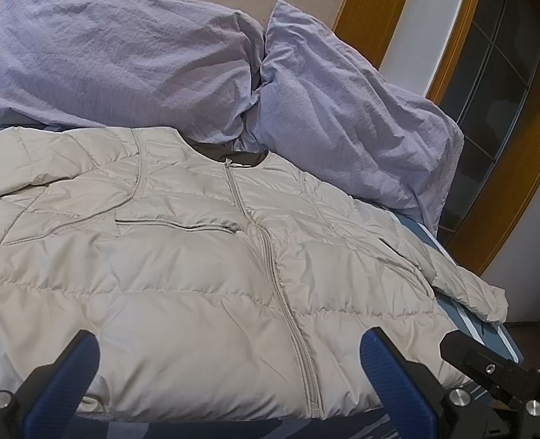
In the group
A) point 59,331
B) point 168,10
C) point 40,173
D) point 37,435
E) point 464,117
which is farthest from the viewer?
point 464,117

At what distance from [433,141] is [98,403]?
87.9 cm

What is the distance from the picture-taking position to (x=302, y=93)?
63.6 cm

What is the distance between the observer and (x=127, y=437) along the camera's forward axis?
17.5 centimetres

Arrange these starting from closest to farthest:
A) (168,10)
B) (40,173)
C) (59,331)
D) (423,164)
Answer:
(59,331)
(40,173)
(168,10)
(423,164)

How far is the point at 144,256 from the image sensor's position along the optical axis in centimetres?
23.8

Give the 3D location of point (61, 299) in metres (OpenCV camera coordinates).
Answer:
(-0.151, 0.057, 0.186)

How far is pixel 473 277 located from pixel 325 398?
56.9cm

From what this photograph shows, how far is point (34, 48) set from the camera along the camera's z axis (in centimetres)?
41.4

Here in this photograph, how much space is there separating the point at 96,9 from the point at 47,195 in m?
0.426

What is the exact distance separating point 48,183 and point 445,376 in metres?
0.498

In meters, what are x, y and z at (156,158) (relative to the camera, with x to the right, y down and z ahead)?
(-0.180, -0.101, 0.474)

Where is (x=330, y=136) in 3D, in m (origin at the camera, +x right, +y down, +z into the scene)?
(0.133, -0.180, 0.657)

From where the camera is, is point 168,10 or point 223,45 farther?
point 223,45

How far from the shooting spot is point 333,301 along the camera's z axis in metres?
0.295

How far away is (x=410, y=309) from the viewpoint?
0.338 m

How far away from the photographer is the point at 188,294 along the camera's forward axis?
22.5cm

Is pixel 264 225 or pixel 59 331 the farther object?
pixel 264 225

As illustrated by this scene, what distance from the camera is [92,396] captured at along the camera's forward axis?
13.5 centimetres

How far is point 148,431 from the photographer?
173 millimetres

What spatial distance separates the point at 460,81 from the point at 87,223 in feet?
5.150

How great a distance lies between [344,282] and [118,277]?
0.736ft

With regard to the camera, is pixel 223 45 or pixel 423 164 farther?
pixel 423 164
